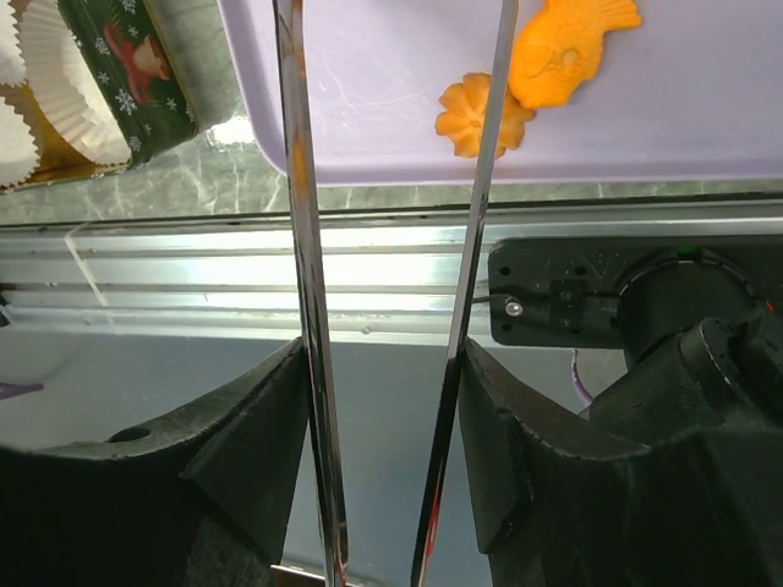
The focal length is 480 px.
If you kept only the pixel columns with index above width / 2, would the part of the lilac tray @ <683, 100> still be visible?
yes
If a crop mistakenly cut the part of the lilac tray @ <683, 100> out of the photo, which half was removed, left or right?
right
